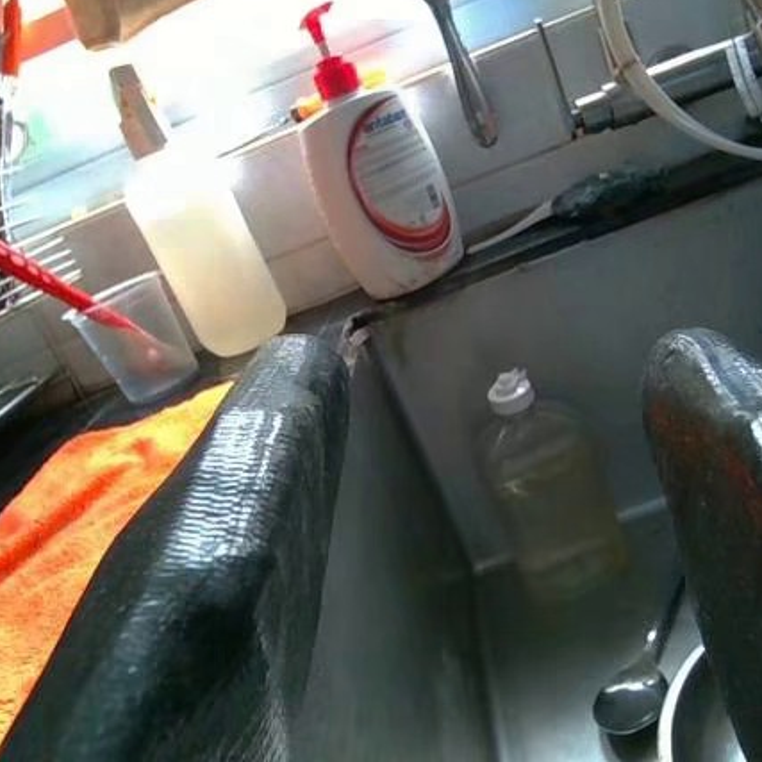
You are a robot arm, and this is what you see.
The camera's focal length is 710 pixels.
Q: What's the minimum gripper opening that fits around the bottle?
1) 14.2 centimetres
2) 2.0 centimetres
3) 7.4 centimetres
4) 3.8 centimetres
A: 3
Q: Who's farther from the camera here, the bottle or the spoon?
1) the bottle
2) the spoon
A: 1
